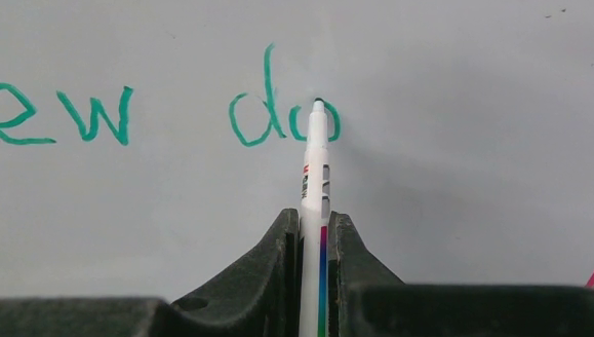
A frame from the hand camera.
### Identify whichever of the spot at 11,0 and the spot at 60,288 lies farther from the camera.
The spot at 60,288.

### Identify whichever of the white pen at 313,155 and the spot at 277,299 lies farther from the camera.
The white pen at 313,155.

### Identify whichever of the spot at 46,137 and the spot at 527,233 lies farther from the camera.
The spot at 527,233.

### Identify whichever of the spot at 469,194 and the spot at 273,273 lies farther from the camera.
The spot at 469,194.

### what's the real distance the white pen at 313,155 to the spot at 527,233
6.2in.

### How far from the spot at 469,194 is the spot at 46,137?
7.7in.

### Quick check: how far is the spot at 11,0 from the spot at 273,273?
5.3in.

